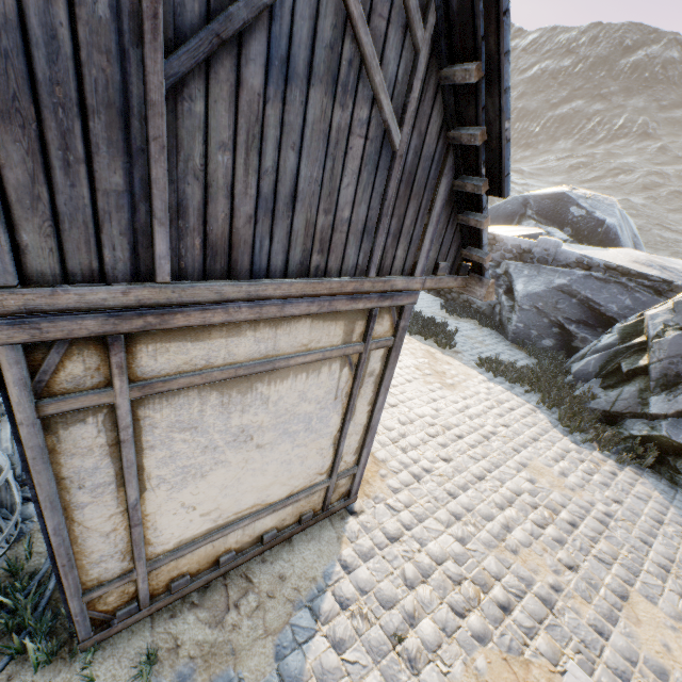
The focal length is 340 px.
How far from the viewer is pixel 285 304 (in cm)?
243

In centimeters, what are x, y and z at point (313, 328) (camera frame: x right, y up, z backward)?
(-22, 10, -278)

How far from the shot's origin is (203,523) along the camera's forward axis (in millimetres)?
3047

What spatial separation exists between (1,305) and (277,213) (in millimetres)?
1448

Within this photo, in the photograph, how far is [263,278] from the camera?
233 centimetres

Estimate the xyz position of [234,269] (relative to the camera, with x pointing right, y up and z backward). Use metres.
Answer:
(-0.68, 0.46, -2.17)

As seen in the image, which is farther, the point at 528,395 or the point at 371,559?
the point at 528,395

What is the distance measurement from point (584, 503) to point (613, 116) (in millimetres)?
87458

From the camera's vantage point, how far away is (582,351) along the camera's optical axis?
977cm

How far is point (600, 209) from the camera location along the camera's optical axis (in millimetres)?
18641

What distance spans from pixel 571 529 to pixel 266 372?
16.7 feet

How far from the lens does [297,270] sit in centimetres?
246

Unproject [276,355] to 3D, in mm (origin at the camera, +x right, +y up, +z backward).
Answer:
(-504, -113, -2668)

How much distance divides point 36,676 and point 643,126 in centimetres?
9028

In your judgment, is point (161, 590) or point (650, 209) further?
point (650, 209)

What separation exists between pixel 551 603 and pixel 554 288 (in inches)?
370

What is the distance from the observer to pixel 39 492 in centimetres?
201

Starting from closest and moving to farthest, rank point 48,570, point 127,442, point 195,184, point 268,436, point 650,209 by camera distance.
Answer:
point 195,184 → point 127,442 → point 268,436 → point 48,570 → point 650,209

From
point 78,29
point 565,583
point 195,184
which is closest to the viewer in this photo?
point 78,29

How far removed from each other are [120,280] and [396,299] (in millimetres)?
2166

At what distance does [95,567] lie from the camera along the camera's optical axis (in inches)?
100

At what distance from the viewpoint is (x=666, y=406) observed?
6.61 m
